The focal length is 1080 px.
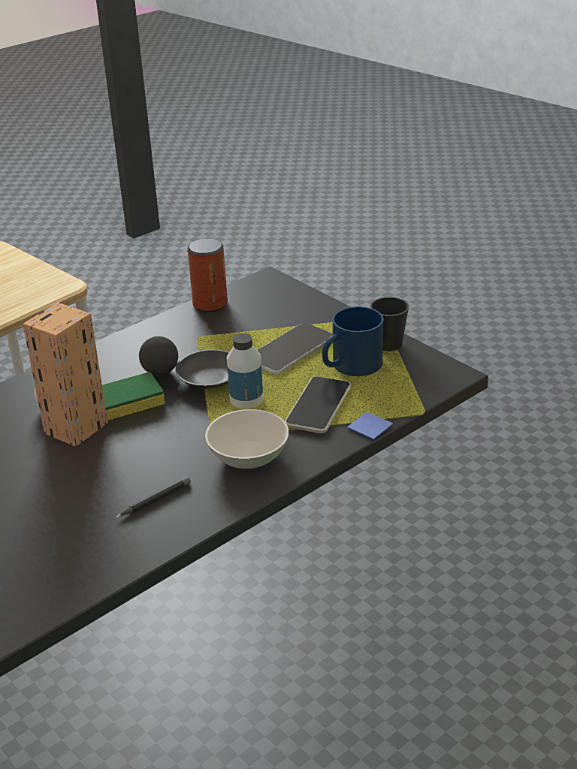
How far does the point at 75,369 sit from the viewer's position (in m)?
1.61

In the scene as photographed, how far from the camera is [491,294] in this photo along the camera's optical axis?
350.4cm

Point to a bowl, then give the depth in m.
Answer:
[203,369], 1.829 m

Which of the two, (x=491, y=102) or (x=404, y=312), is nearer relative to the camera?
(x=404, y=312)

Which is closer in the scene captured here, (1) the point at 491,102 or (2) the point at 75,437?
(2) the point at 75,437

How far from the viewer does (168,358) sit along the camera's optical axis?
1.79 m

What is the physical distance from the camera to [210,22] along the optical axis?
6.36 metres

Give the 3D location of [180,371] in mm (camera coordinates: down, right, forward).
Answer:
(-22, -180, 1805)

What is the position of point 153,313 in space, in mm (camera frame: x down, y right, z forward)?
(-229, -435, 3481)

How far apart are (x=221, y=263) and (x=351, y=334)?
0.34m

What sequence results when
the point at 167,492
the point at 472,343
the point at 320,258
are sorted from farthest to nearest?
the point at 320,258, the point at 472,343, the point at 167,492

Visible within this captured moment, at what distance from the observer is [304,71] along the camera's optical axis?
552.0 centimetres

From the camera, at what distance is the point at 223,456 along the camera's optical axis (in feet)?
5.14

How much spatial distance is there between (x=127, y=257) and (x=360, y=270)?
830 mm

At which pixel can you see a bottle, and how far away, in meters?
(245,373), 1.696 meters

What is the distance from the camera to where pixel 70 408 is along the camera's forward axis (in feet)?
5.35

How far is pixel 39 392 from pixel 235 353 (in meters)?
0.31

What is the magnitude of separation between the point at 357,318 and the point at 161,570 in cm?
60.4

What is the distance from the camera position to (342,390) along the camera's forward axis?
5.747ft
